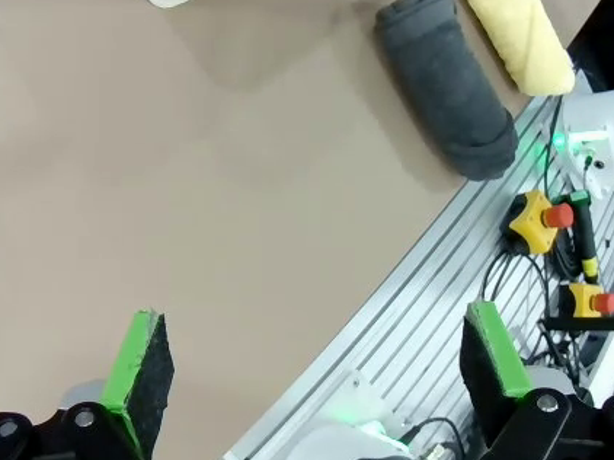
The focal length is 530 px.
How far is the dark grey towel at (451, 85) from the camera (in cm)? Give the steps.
Actual size ≈ 7.8 cm
Edges: (412, 105), (481, 70)
Apparent size = √((481 − 412)² + (105 − 70)²) = 77 px
Distance = focal length × actual size ÷ apparent size = 530 × 7.8 ÷ 77 = 53.7 cm
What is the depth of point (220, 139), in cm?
42.3
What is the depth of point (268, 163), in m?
0.444
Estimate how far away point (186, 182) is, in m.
0.404
